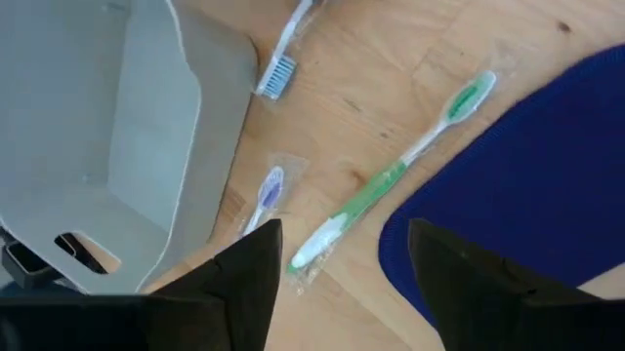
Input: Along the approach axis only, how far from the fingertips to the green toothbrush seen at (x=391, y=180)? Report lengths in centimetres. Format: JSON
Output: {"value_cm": 9.5}
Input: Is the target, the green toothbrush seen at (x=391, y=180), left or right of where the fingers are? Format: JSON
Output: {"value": "right"}
